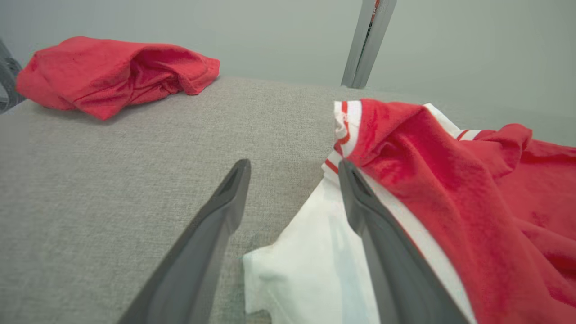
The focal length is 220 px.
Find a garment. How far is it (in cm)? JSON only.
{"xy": [95, 75], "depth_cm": 19.6}
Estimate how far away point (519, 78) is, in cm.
60.7
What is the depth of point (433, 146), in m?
0.119
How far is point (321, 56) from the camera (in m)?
0.585
